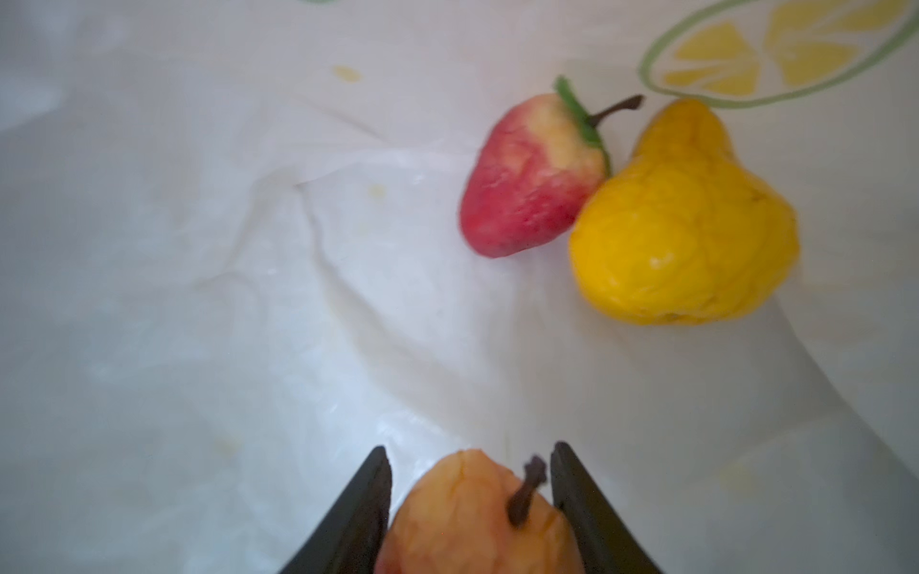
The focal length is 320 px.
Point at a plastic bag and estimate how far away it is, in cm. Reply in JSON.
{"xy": [200, 248], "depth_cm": 20.7}
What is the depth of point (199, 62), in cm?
23.9
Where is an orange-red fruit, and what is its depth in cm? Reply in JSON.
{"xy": [477, 516], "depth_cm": 6.8}
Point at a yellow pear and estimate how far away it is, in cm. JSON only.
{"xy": [684, 219], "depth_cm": 10.1}
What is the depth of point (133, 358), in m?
0.203
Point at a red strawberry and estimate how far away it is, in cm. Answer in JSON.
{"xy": [534, 175], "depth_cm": 12.1}
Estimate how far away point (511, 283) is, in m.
0.160
